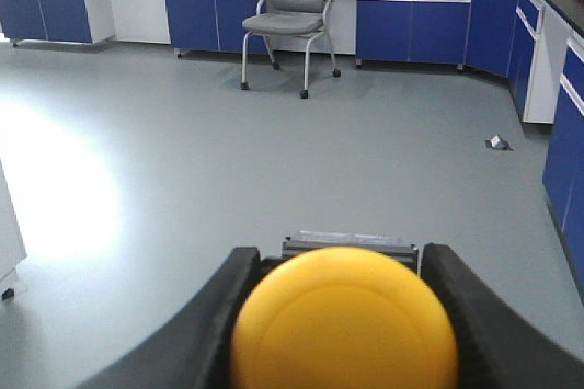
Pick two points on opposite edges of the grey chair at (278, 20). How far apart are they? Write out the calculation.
Real span ≈ 54.1 cm
Opposite edges: (243, 20), (327, 22)
Span in the image = √((327 - 243)² + (22 - 20)²) = 84 px
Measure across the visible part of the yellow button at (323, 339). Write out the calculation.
Real span ≈ 3.6 cm
Opposite edges: (231, 339), (455, 339)
Span in the image = 455 - 231 = 224 px
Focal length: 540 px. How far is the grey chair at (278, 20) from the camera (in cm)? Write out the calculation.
Distance from the camera = focal length × real span / span in the image = 540 × 54.1 / 84 = 347.8 cm
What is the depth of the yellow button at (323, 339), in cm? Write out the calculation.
Distance from the camera = focal length × real span / span in the image = 540 × 3.6 / 224 = 8.7 cm
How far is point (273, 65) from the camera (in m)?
3.998
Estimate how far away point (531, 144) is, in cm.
277.6
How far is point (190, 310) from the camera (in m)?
0.089
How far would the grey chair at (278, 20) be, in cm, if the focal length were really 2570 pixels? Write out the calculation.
Distance from the camera = focal length × real span / span in the image = 2570 × 54.1 / 84 = 1655.2 cm
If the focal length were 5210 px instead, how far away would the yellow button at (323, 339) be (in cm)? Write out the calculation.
Distance from the camera = focal length × real span / span in the image = 5210 × 3.6 / 224 = 83.7 cm
